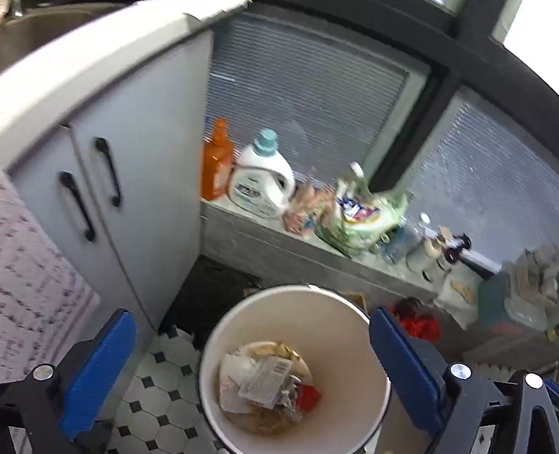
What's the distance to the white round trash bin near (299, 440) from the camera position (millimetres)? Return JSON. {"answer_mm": 382}
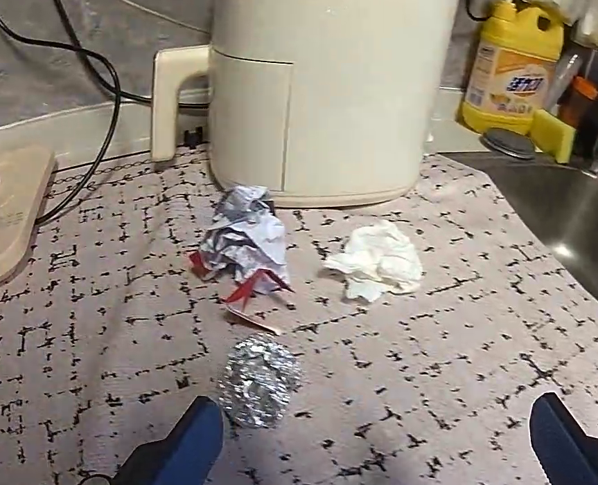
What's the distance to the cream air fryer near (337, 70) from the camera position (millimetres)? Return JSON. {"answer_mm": 300}
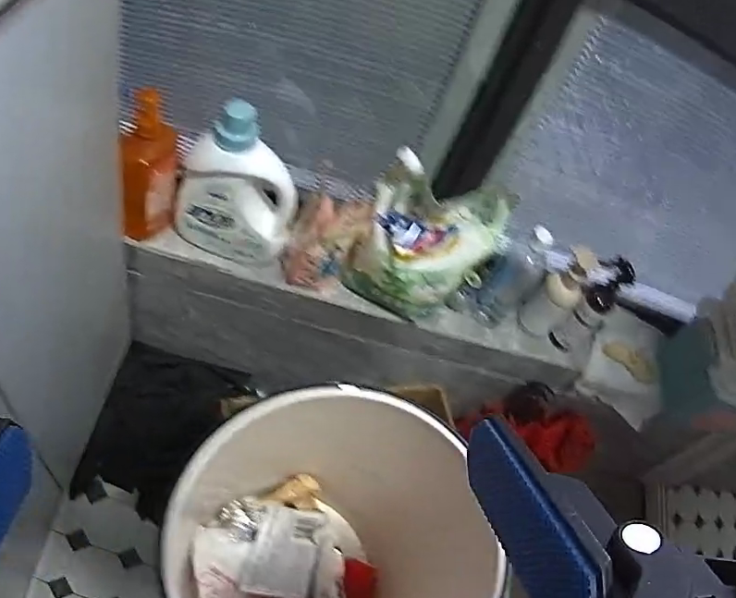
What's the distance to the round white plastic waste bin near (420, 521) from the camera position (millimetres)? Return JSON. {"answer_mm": 471}
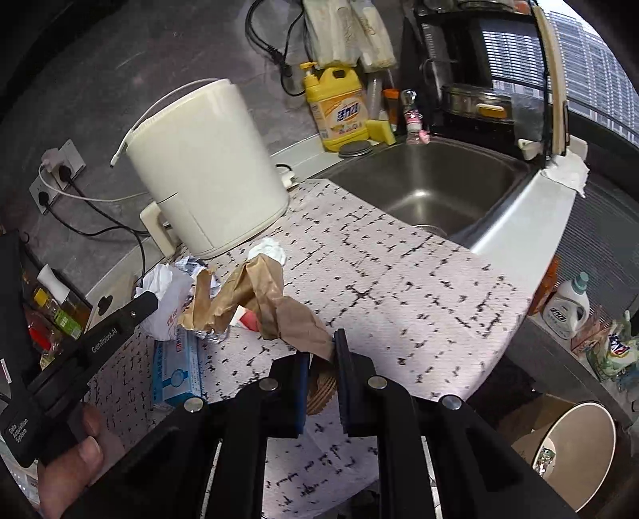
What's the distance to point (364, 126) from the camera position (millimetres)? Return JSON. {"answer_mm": 542}
